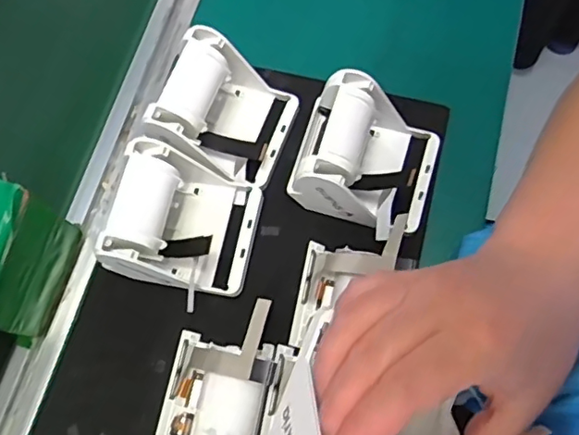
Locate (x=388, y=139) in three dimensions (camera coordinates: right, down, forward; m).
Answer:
(0.084, -0.067, 0.471)

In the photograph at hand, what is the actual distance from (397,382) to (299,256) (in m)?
0.220

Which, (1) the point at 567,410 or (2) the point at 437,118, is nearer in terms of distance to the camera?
(1) the point at 567,410

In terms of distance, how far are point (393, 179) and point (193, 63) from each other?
18.0 centimetres

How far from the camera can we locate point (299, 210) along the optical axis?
17.95 inches

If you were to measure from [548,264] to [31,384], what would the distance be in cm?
39.0

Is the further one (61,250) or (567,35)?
(567,35)

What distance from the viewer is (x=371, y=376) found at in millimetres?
227

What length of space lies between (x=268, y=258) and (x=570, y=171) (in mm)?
223

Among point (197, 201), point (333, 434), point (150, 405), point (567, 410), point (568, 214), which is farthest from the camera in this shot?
point (197, 201)

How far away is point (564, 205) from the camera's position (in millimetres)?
309

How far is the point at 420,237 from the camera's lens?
43.6 centimetres

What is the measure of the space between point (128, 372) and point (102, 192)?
160mm

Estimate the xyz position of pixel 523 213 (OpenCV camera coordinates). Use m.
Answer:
(0.128, -0.002, 0.302)

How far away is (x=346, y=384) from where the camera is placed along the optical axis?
0.763 feet

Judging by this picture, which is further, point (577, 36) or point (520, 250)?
point (577, 36)

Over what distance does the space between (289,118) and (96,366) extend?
254mm

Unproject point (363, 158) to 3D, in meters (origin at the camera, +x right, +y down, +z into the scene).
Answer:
(0.064, -0.050, 0.472)

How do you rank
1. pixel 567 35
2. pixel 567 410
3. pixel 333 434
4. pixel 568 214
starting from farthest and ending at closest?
pixel 567 35, pixel 568 214, pixel 567 410, pixel 333 434

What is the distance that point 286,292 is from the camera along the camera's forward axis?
0.423 meters

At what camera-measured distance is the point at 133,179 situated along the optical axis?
402 mm

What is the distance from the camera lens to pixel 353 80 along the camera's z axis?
1.343 feet

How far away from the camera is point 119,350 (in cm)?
42.1
